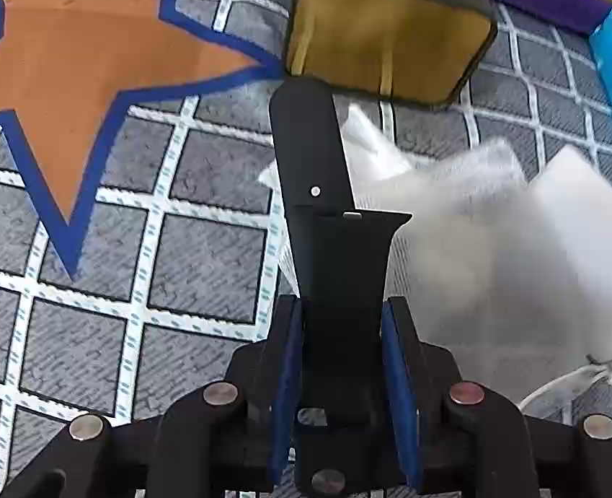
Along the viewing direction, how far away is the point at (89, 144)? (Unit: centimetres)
15.7 centimetres
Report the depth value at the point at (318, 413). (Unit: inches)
4.7 inches
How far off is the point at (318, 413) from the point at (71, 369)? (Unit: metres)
0.083 metres
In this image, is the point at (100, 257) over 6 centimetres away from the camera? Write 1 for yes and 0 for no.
1
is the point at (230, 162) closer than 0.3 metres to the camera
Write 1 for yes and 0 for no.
1
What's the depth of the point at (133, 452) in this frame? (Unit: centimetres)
7.4 centimetres
